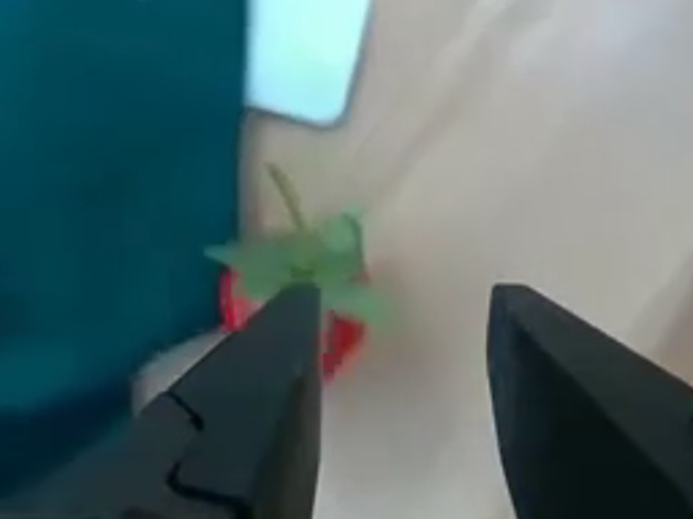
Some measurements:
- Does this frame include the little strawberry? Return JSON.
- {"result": true}
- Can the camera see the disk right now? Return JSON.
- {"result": false}
